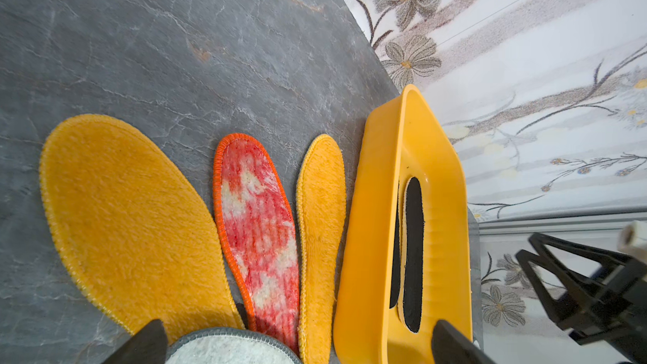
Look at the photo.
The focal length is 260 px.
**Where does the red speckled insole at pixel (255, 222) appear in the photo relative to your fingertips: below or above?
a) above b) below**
a) above

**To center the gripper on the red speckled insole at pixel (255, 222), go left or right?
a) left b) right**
a) left

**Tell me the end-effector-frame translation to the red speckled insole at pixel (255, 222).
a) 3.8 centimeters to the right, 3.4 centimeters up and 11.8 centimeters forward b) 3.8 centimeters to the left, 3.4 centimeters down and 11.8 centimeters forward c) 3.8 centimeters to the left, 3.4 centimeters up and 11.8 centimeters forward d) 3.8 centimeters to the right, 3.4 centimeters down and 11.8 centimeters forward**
b) 3.8 centimeters to the left, 3.4 centimeters down and 11.8 centimeters forward

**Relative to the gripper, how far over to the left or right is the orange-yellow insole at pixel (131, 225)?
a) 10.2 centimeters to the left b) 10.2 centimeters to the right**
a) 10.2 centimeters to the left

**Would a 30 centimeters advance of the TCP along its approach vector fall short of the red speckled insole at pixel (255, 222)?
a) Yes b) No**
b) No

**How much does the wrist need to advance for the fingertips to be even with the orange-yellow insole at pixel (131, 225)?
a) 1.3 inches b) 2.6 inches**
b) 2.6 inches

